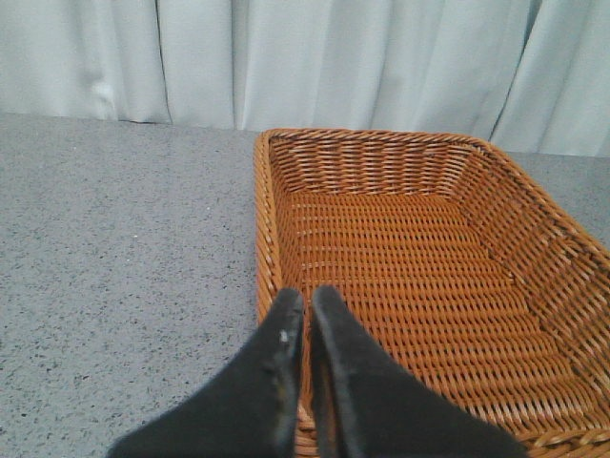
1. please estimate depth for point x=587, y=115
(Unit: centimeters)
63.9 cm.
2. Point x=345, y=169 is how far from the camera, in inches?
18.3 in.
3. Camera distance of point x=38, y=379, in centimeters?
27.2 cm.
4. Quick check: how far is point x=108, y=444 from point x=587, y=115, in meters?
0.669 m.
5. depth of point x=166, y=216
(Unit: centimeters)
42.4 cm.
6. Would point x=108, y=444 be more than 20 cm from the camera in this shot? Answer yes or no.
Yes.
